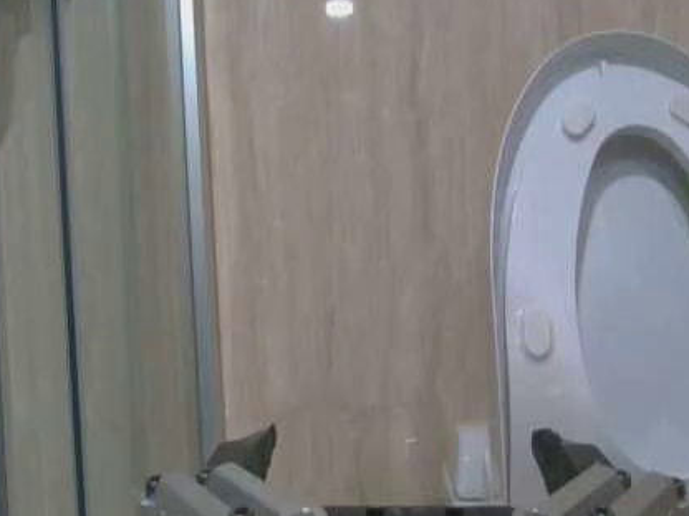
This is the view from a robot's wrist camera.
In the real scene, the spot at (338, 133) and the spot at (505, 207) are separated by 0.364m, point to point.
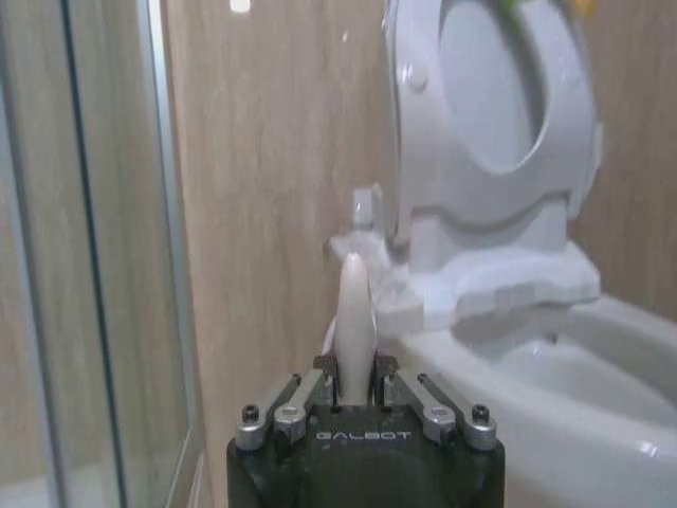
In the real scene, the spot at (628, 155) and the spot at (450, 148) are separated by 0.597m, point to point.
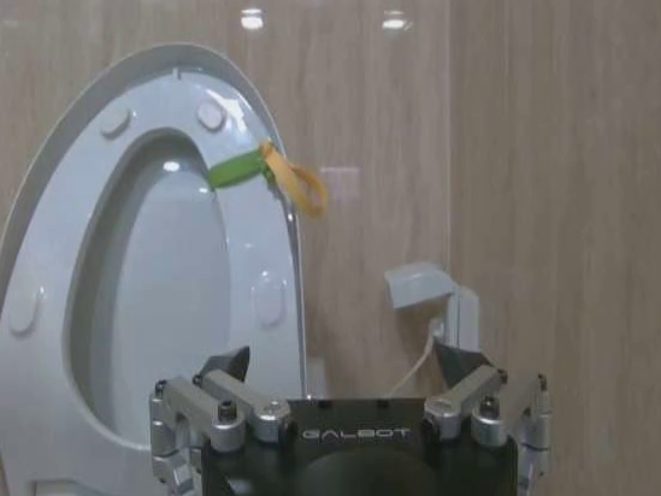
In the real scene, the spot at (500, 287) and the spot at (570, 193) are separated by 0.189m, point to point.
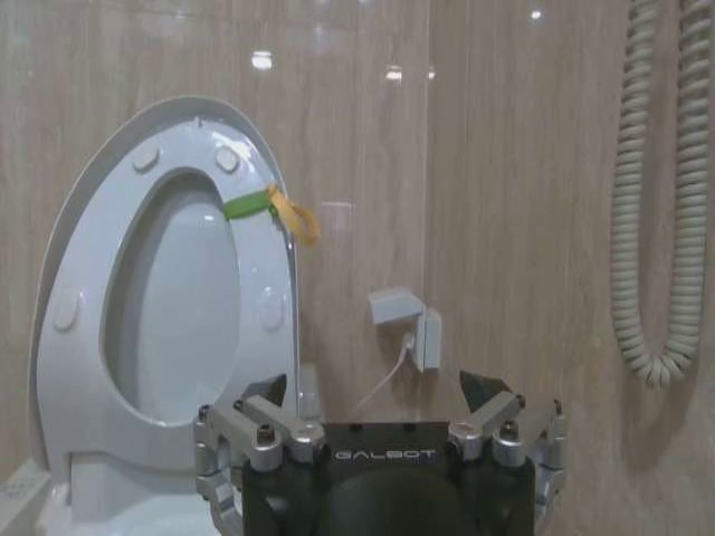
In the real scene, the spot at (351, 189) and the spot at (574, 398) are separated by 0.644m, point to point.
